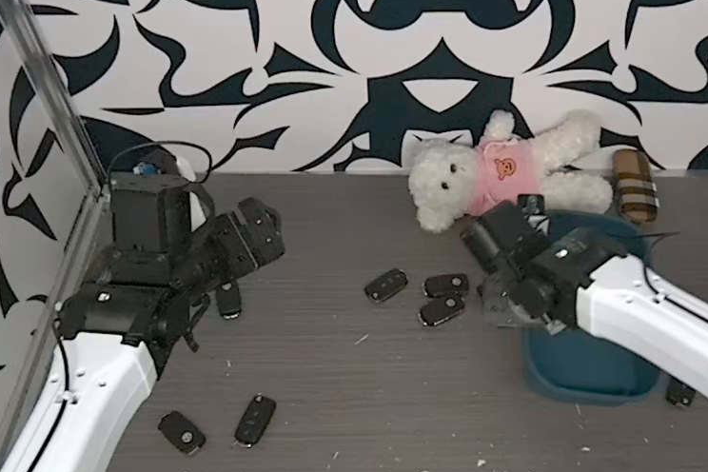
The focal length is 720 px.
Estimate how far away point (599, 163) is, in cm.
124.2
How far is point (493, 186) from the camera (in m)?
1.121
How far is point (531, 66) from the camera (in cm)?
110.9
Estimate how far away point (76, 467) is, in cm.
46.1
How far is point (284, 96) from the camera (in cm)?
114.1
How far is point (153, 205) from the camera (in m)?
0.579
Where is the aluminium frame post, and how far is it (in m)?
(44, 60), 1.056 m
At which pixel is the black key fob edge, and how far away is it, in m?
(435, 286), 1.065 m
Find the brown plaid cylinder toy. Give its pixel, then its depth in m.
(638, 194), 1.164 m
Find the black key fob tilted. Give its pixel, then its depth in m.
(383, 285), 1.062 m
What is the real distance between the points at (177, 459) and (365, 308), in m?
0.325
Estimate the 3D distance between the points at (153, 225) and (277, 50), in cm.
57.1
